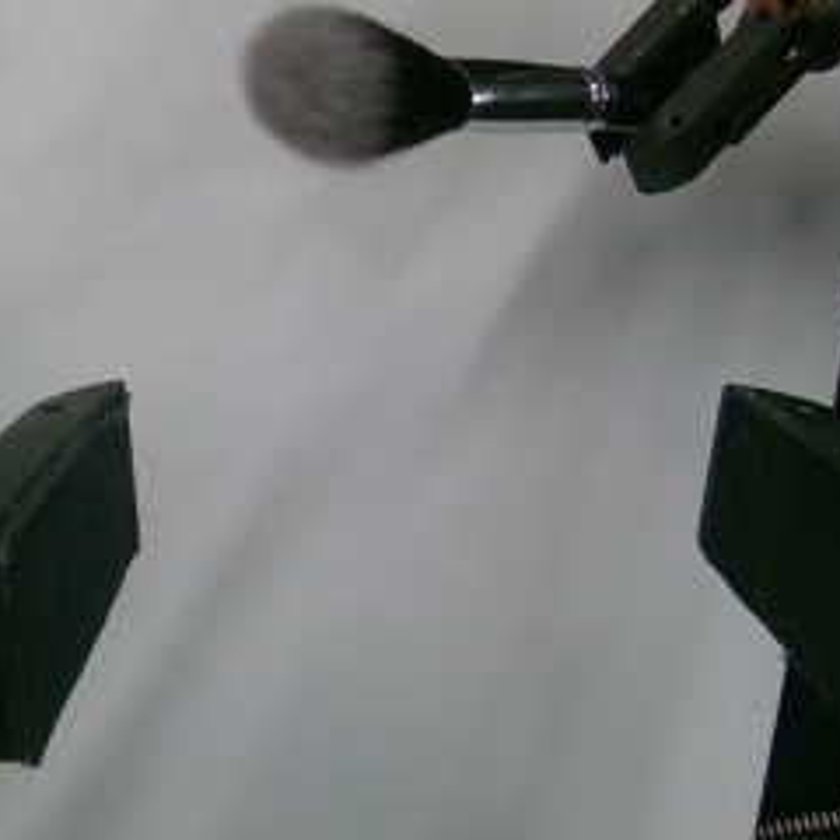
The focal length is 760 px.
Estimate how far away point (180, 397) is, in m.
0.200
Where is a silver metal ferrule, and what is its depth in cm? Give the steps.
Position in the image: (530, 96)
Edges: (530, 131), (534, 65)
Size in pixels = sqrt((534 - 530)**2 + (131 - 65)**2) = 66 px
True size ~ 1.2 cm
Depth = focal length * true size / size in pixels = 760 * 1.2 / 66 = 13.8 cm
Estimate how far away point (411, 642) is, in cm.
19.6
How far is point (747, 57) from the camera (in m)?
0.162
